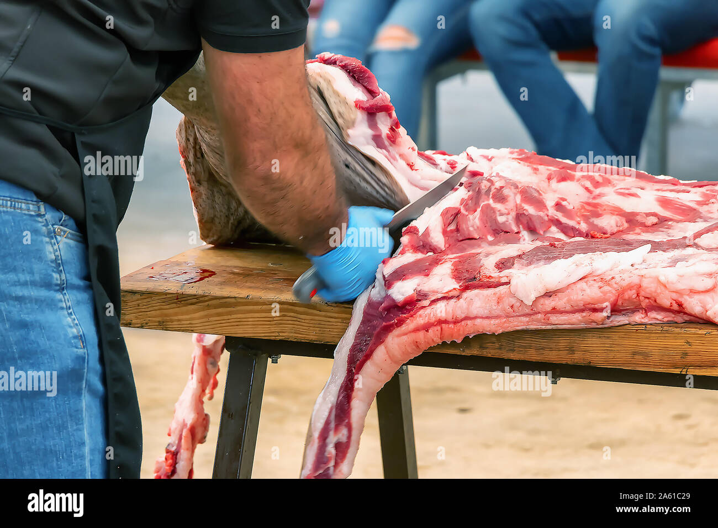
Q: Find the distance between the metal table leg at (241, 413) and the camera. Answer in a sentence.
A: The metal table leg at (241, 413) is at a depth of 152.1 centimeters.
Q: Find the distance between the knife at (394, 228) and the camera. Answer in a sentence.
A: The knife at (394, 228) is at a depth of 149.5 centimeters.
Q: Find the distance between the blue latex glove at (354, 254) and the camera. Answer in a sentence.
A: The blue latex glove at (354, 254) is at a depth of 138.3 centimeters.
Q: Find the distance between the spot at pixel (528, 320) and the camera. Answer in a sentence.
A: The spot at pixel (528, 320) is at a depth of 132.1 centimeters.
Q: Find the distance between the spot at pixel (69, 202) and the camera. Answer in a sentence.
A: The spot at pixel (69, 202) is at a depth of 115.7 centimeters.
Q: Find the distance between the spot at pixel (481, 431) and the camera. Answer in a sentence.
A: The spot at pixel (481, 431) is at a depth of 220.9 centimeters.
